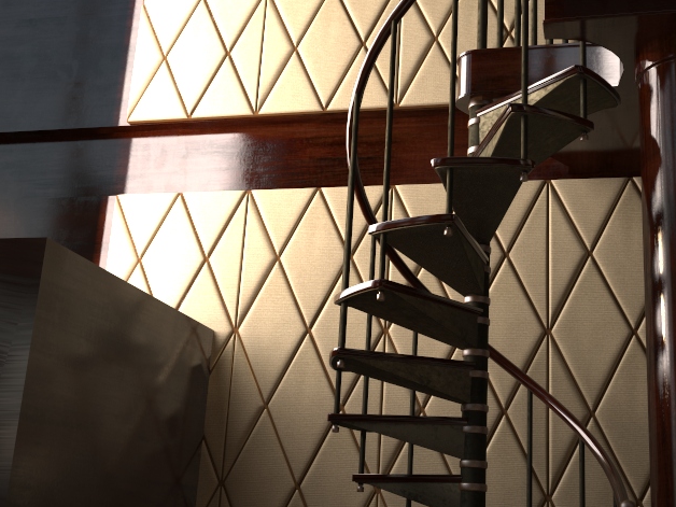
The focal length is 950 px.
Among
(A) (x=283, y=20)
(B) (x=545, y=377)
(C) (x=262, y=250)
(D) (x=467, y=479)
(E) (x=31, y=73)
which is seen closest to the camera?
(D) (x=467, y=479)

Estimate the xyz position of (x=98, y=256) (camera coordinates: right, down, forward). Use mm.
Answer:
(-1011, 14, 4056)

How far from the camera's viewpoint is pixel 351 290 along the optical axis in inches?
109

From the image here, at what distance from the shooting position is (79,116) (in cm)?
429

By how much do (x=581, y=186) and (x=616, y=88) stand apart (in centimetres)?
63

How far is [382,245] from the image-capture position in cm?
272

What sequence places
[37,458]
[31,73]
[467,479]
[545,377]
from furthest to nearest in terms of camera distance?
1. [31,73]
2. [545,377]
3. [467,479]
4. [37,458]

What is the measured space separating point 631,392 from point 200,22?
2.41m

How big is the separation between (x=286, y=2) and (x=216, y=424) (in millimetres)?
1822

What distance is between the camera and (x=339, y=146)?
3.99 m

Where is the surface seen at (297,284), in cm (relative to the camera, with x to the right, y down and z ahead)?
(-16, 12, 375)

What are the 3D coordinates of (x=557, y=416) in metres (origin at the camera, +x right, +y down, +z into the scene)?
(0.77, 0.57, 3.35)

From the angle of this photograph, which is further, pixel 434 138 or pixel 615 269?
pixel 434 138

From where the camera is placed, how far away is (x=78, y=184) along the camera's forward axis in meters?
4.27

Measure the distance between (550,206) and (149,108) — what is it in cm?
179

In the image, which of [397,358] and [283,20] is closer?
[397,358]

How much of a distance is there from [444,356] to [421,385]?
67 centimetres

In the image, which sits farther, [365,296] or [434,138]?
[434,138]

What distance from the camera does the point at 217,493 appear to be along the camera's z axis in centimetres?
359

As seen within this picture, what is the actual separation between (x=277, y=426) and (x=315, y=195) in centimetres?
93

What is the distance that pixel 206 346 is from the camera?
3714mm

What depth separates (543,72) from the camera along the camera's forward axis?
10.1 feet

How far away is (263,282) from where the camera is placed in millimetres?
3801
